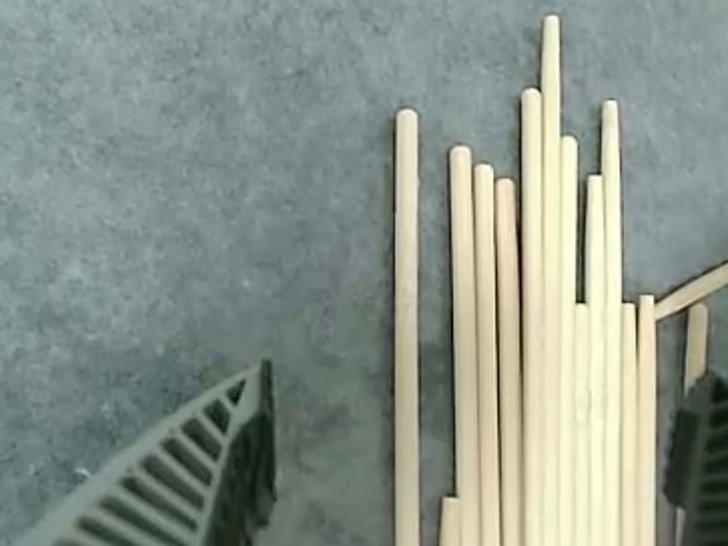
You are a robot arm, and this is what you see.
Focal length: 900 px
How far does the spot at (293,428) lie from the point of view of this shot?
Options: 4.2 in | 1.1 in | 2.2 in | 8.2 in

8.2 in

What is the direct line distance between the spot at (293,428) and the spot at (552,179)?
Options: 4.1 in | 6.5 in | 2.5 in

4.1 in

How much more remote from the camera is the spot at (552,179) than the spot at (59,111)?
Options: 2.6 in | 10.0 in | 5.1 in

2.6 in

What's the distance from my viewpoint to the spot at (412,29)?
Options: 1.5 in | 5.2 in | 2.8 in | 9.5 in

9.5 in

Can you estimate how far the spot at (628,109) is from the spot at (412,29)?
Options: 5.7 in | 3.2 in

3.2 in

